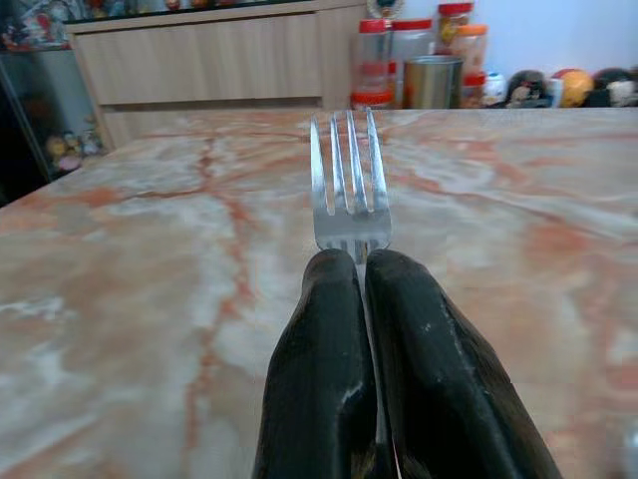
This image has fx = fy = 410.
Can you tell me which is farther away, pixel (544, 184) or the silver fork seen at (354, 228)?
Pixel (544, 184)
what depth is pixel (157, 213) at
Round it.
Approx. 38 cm
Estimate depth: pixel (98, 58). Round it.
Approx. 89 cm
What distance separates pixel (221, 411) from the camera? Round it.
Approx. 19 cm
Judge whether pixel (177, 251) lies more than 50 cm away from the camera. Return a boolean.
False
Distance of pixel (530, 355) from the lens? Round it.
Approx. 20 cm
